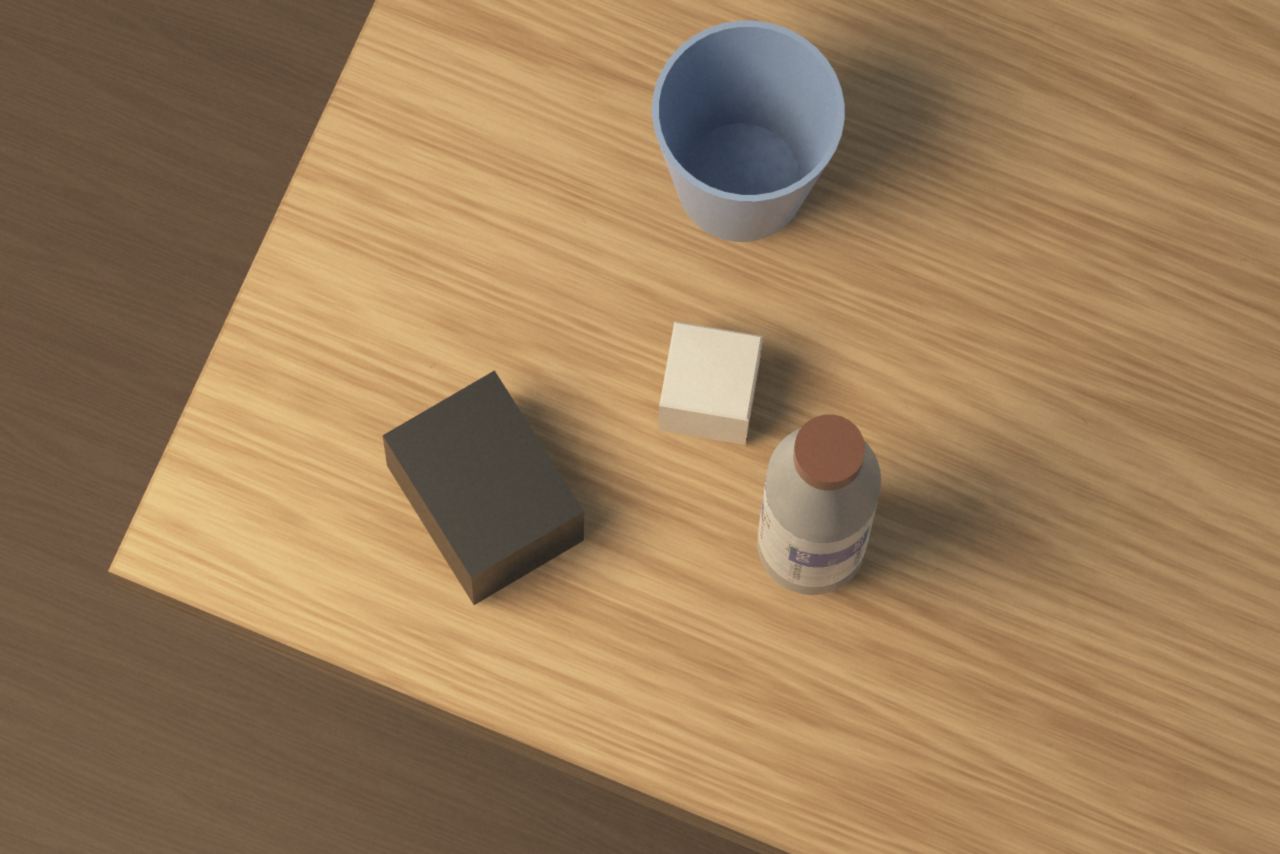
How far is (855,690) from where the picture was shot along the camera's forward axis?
2028mm

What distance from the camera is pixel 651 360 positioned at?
2.071 m

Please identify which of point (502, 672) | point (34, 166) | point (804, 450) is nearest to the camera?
point (804, 450)

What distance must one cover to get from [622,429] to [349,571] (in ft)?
0.464

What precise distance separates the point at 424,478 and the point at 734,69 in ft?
0.781

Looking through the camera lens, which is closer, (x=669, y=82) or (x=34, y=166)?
(x=669, y=82)

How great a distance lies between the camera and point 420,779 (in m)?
2.704

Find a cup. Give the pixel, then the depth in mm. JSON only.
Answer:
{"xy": [746, 126], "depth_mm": 2100}

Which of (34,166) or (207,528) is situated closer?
(207,528)

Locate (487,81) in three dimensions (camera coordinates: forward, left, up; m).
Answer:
(2.109, 0.072, 0.162)

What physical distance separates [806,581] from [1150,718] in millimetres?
168

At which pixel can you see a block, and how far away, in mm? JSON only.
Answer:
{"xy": [484, 487], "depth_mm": 2001}

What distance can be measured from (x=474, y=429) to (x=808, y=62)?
22.4cm

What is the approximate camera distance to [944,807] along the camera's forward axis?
2013 mm

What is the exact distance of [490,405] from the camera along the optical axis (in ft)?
6.600

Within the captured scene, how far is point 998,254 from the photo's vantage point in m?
2.088

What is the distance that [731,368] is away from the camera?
2.027 m

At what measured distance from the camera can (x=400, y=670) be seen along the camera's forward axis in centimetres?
202.7

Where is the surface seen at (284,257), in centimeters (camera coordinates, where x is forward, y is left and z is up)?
(208.2, 16.5, 7.9)
